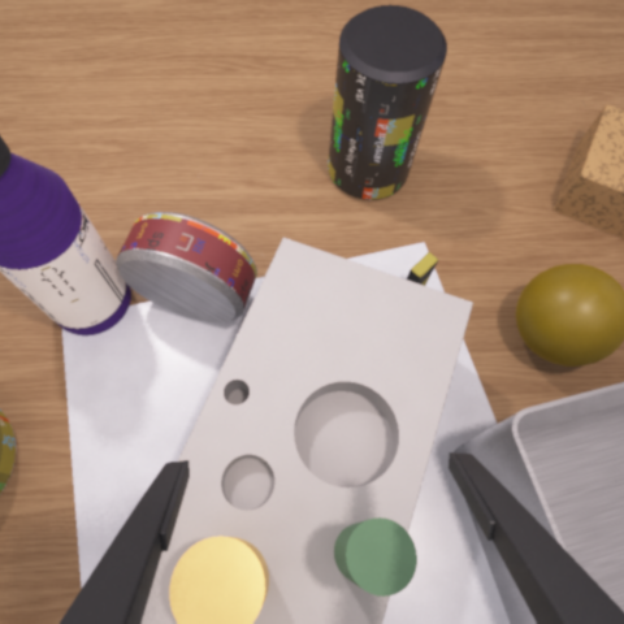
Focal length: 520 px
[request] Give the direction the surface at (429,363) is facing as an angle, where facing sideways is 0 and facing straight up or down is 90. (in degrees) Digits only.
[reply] 90
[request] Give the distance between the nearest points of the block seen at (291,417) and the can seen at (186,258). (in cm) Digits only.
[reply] 1.2
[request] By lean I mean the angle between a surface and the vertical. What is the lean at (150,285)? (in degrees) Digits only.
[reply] 0
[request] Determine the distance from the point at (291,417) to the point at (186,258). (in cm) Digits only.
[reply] 10.7
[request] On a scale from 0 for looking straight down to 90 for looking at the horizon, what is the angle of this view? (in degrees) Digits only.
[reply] 24
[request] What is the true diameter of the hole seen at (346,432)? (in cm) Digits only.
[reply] 5.3
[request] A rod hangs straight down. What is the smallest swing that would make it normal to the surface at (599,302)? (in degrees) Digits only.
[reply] 10
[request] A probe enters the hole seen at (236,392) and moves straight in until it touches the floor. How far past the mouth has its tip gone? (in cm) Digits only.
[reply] 1.9
